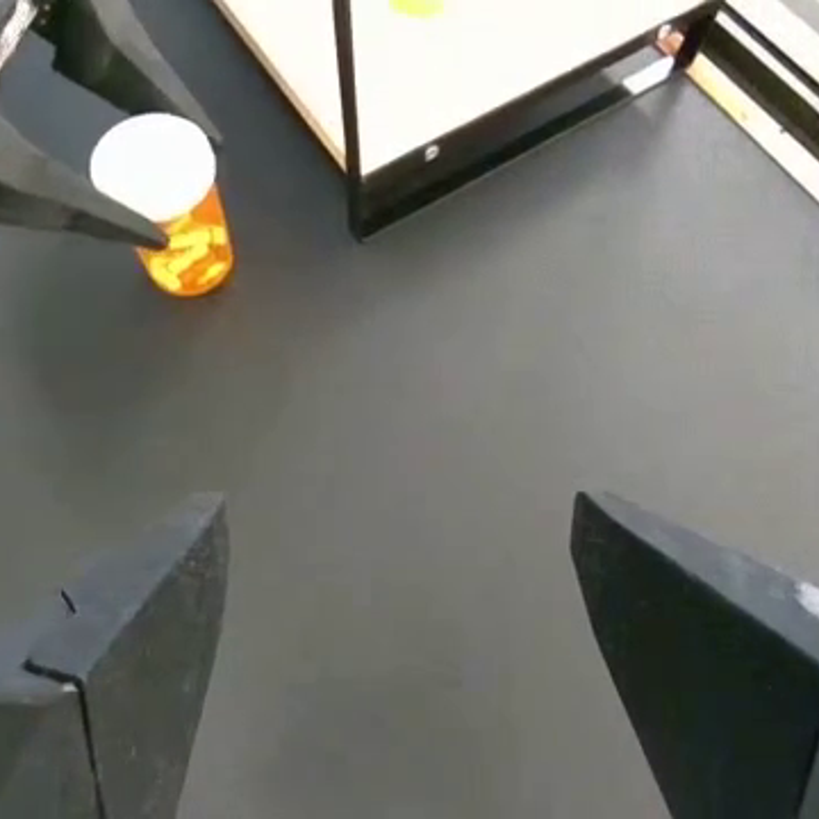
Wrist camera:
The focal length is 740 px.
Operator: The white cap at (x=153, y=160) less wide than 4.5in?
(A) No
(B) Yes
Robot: B
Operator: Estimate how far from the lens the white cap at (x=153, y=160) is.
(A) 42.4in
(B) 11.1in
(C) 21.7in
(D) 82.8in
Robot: B
